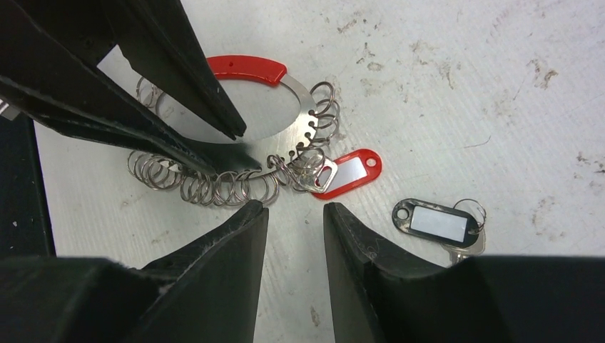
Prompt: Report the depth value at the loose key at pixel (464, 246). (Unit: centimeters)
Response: The distance from the camera to the loose key at pixel (464, 246) is 17.5 cm.

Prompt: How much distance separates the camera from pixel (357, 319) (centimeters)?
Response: The camera sees pixel (357, 319) at a depth of 6.9 cm.

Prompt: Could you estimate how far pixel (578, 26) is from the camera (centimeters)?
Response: Pixel (578, 26) sits 20.0 cm from the camera.

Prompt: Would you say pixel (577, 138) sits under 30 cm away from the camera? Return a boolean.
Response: true

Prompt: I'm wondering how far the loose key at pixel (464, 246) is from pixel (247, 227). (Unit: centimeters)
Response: The loose key at pixel (464, 246) lies at a distance from pixel (247, 227) of about 13.4 cm.

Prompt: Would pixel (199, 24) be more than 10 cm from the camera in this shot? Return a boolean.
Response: true

